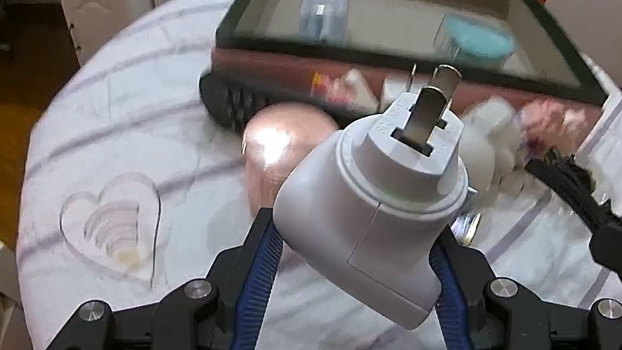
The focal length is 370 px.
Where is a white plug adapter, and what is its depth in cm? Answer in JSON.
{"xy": [367, 204], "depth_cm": 8.3}
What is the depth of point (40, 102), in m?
1.09
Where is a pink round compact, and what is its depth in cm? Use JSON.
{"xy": [283, 134], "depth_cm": 16.8}
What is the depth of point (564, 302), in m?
0.17
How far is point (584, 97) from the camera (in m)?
0.23
